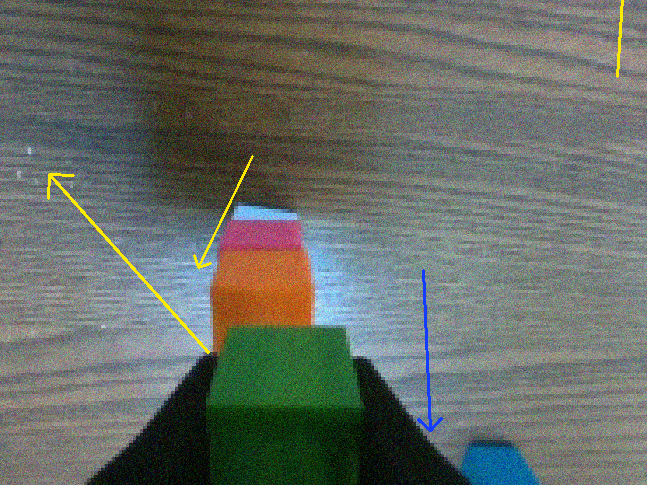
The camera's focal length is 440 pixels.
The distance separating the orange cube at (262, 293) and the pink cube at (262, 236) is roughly 3.4 centimetres.
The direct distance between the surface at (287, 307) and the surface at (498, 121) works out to 12.1 centimetres.
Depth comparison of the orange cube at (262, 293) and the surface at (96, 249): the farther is the surface at (96, 249).
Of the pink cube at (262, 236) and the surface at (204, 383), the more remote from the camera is the pink cube at (262, 236).
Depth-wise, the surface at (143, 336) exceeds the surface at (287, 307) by 8.5 centimetres.
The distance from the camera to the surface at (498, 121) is 17.9 centimetres.
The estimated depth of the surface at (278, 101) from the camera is 16.7 centimetres.
